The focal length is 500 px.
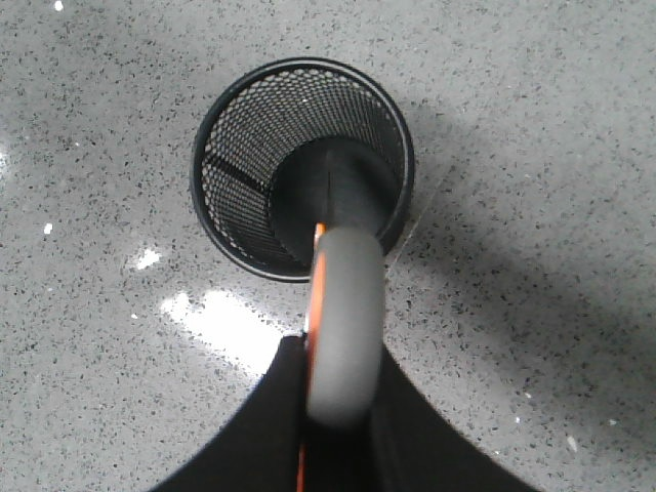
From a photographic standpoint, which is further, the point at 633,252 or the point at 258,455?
the point at 633,252

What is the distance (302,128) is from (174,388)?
0.167 metres

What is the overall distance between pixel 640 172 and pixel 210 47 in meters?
0.257

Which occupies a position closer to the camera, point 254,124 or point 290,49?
point 254,124

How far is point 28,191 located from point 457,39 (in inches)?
11.00

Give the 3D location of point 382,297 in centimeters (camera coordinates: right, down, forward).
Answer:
(0.8, 1.0, 8.3)

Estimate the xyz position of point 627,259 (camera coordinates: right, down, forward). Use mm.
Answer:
(155, 13, 265)

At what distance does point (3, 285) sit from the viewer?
0.316 m

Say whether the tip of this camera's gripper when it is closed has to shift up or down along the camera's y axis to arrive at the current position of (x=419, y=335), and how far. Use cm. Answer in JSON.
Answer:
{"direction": "down", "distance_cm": 2.3}

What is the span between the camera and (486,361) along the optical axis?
0.270 meters

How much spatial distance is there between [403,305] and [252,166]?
11.2cm

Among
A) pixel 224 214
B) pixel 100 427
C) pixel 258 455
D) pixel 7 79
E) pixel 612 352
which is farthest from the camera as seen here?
pixel 7 79

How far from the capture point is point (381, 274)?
0.278 ft

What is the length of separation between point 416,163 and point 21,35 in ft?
0.897

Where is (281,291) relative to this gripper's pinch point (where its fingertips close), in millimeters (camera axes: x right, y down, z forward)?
(-30, 1, 173)

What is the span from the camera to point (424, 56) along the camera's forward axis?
0.293 metres

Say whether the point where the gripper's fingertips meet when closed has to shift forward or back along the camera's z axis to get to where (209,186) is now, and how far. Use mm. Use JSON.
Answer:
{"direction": "forward", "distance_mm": 102}

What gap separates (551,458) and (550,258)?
10.3 centimetres

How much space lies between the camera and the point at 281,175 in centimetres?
29.1

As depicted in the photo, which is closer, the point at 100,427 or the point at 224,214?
the point at 224,214

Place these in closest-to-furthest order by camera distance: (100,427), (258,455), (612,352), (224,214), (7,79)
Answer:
1. (258,455)
2. (224,214)
3. (612,352)
4. (100,427)
5. (7,79)

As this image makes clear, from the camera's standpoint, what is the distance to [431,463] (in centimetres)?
6.6

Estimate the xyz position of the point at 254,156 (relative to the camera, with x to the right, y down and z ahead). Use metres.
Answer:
(-0.040, -0.041, 0.259)

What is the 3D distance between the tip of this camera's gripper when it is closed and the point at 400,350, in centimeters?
16.7

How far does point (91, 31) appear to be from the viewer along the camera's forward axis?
0.326m

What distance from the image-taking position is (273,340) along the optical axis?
11.33 inches

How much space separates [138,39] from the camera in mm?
321
